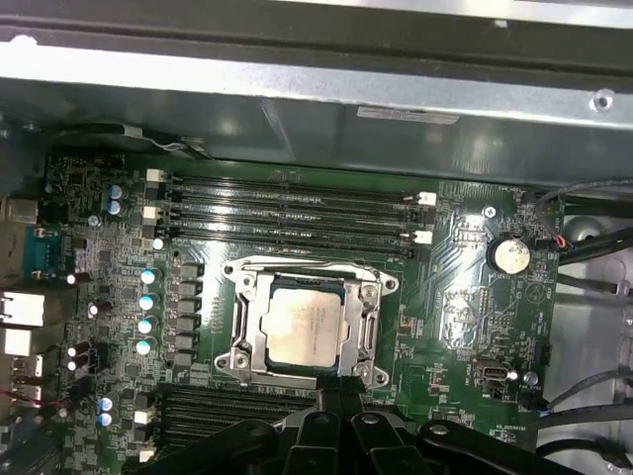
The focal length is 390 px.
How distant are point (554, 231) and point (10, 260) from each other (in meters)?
0.30

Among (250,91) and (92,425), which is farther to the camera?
(92,425)

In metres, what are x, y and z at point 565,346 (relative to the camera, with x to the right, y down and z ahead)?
(0.157, 0.066, 0.245)

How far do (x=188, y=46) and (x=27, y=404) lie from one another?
24.4 cm

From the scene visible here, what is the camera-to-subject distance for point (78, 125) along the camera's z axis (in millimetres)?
180

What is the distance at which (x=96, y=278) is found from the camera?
0.774ft

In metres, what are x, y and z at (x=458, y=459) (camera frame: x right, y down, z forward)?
(0.038, 0.058, 0.103)

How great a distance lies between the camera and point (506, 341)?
23.2cm

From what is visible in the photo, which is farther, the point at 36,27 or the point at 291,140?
the point at 291,140

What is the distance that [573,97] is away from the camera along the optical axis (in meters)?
0.08

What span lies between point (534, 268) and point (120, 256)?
0.25 metres

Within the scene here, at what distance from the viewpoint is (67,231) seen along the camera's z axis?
23.5 centimetres

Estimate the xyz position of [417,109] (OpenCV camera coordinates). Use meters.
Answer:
(0.021, -0.027, 0.080)

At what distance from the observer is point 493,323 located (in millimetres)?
232

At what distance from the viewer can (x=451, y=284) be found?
0.23 meters

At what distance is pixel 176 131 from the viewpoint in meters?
0.18

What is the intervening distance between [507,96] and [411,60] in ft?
0.07

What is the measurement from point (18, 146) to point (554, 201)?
27.8cm

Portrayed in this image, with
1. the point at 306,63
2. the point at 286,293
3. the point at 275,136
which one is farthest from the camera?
the point at 286,293

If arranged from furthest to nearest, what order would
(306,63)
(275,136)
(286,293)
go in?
(286,293) → (275,136) → (306,63)

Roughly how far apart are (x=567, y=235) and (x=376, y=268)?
0.12 meters

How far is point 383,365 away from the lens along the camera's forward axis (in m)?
0.23
